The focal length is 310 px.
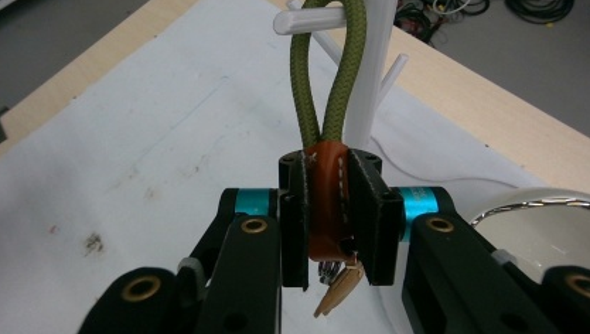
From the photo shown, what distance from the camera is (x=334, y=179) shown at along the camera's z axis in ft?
0.33

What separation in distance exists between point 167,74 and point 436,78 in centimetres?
31.7

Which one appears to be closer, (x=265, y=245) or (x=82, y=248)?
(x=265, y=245)

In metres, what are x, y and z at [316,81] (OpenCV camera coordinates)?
(0.024, -0.096, 0.344)

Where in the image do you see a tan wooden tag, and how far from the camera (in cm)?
[338,289], 11.7 cm

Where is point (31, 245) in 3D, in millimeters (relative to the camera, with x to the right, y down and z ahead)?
(-274, 82, 319)

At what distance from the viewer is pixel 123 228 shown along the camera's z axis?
1.025ft

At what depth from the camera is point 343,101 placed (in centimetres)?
10.7

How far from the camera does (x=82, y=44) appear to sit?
1307 millimetres

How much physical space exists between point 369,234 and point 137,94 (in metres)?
0.37

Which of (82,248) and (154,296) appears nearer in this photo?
(154,296)

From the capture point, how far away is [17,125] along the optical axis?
0.40 metres

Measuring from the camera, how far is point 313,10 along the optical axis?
87mm

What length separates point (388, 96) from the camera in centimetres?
32.5

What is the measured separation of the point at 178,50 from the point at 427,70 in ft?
1.00

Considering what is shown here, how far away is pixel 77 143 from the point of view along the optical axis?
1.170ft

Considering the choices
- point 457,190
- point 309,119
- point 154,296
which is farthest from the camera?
point 457,190

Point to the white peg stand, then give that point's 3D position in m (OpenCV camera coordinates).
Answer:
(371, 74), at (0.039, -0.048, 0.158)

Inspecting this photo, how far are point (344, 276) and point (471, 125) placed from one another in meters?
0.28
